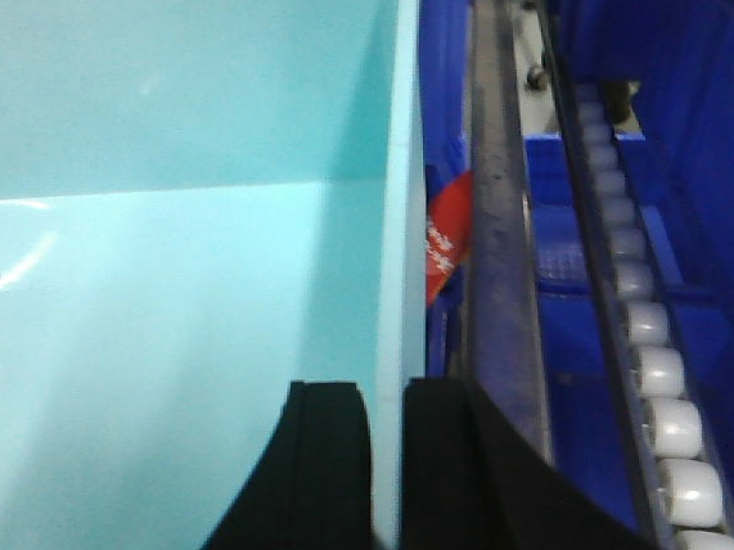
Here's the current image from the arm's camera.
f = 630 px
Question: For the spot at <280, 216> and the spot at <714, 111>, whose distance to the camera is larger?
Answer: spot at <714, 111>

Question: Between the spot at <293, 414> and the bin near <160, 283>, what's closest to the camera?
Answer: spot at <293, 414>

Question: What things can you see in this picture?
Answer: A light turquoise bin, dark gripper fingers, a row of white rollers on a rail, some blue containers, and a red item with white markings.

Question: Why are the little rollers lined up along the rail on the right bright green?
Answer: They aren't green; the rollers along that rail are white.

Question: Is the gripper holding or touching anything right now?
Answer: It seems to straddle the turquoise bin's wall.

